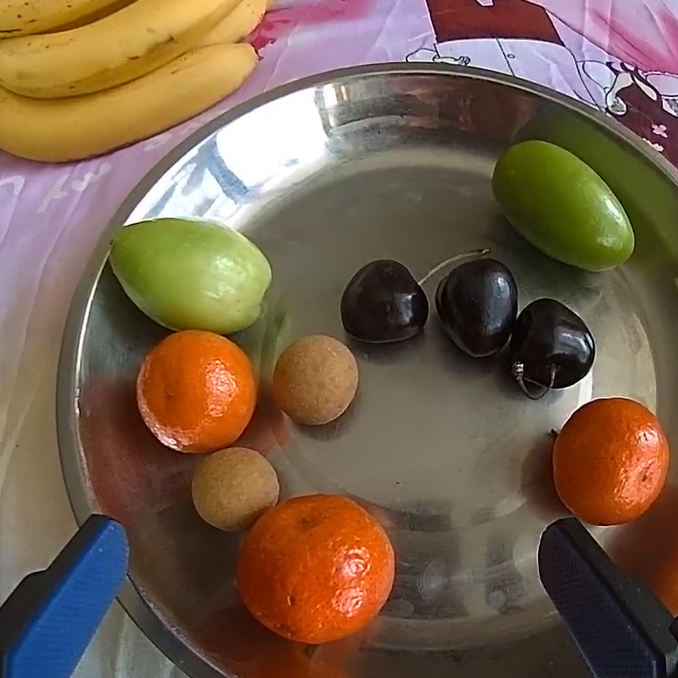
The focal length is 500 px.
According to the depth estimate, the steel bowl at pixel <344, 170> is 19.7 cm from the camera.
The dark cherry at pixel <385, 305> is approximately 2.8 cm in width.
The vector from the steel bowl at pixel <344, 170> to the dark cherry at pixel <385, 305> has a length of 7.6 cm.
